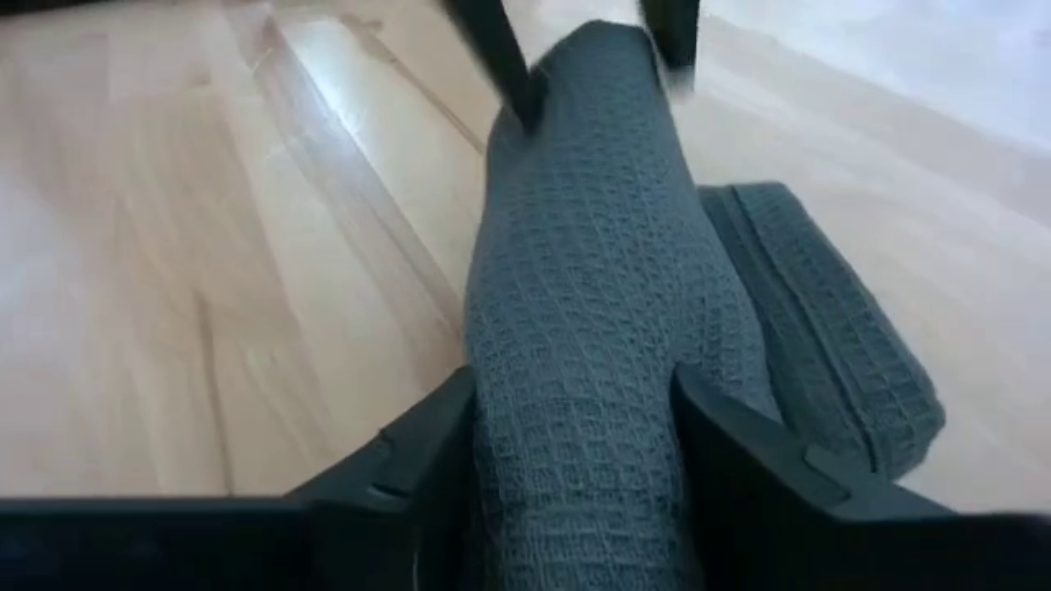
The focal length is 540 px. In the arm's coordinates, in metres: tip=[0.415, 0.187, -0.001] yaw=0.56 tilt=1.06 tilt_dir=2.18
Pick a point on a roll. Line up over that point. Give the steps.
Roll: pixel (575, 378)
Going straight down, the gripper lands at: (581, 388)
Gap right in the image ≈ -0.002 m
Gap up in the image ≈ -0.008 m
Image right, in the arm's axes = (cos(yaw), sin(yaw)) = (cos(0.56), sin(0.56)) = (0.847, 0.531)
Image up, in the arm's axes = (-sin(yaw), cos(yaw)) = (-0.531, 0.847)
Move = gap right × image right + gap up × image up = -0.002 × (0.847, 0.531) + (-0.008) × (-0.531, 0.847) = (0.003, -0.008) m
Target = tip + move = (0.415, 0.187) + (0.003, -0.008) = (0.418, 0.179) m
Distance to move = √(0.003² + (-0.008)²) = 0.009 m
Lined up before the move (within 0.02 m)? 0.009 < 0.02, so yes
